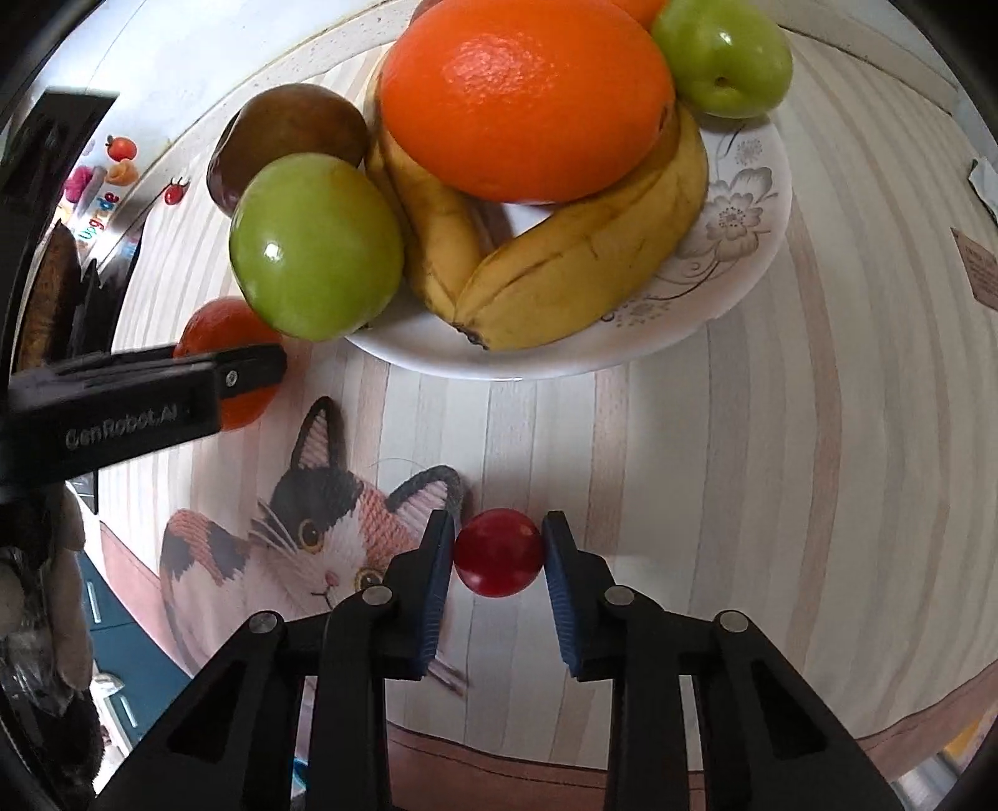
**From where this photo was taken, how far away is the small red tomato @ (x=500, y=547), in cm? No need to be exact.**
10

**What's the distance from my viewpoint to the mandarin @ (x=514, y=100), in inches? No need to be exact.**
2

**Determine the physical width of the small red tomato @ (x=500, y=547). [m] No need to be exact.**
0.03

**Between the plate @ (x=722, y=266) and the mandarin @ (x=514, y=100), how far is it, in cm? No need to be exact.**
7

